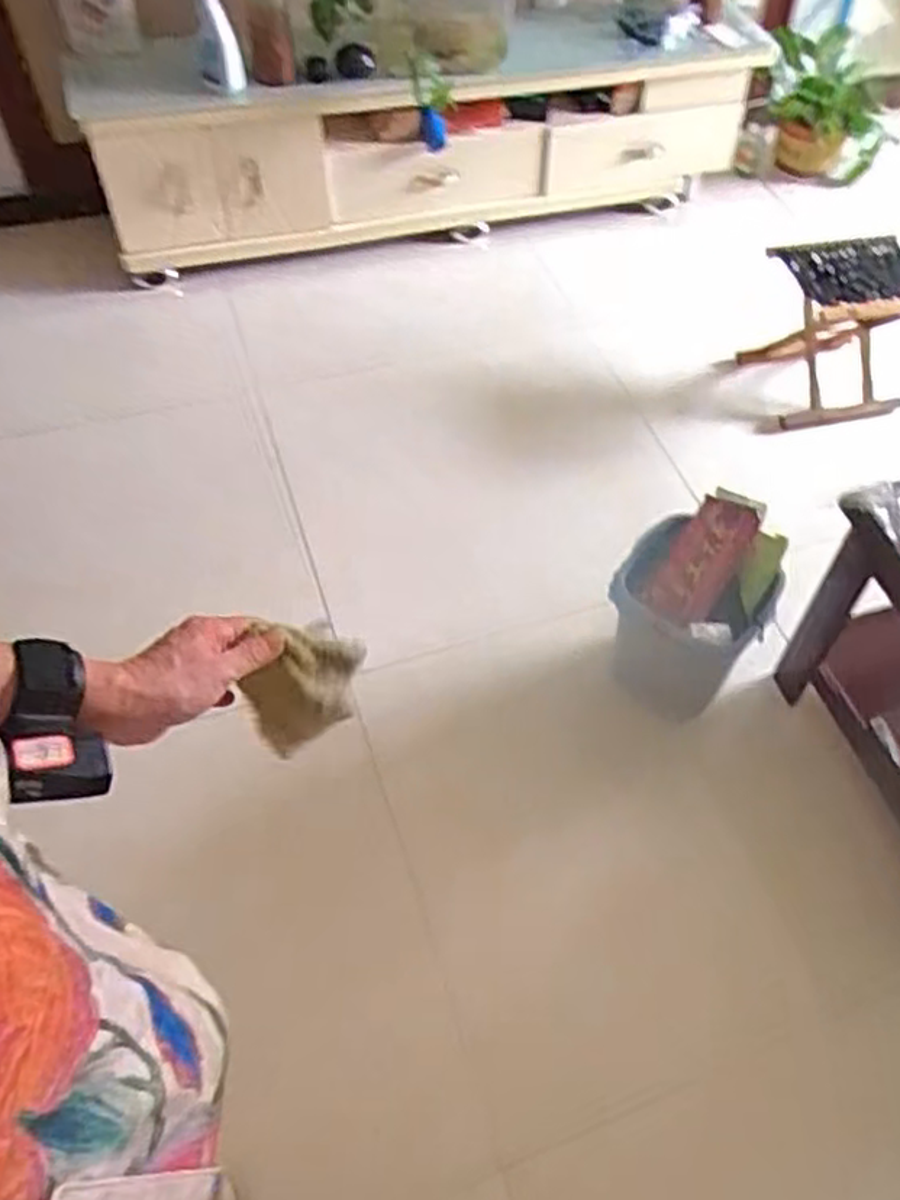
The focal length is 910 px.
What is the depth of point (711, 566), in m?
1.446
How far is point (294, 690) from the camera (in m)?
0.648
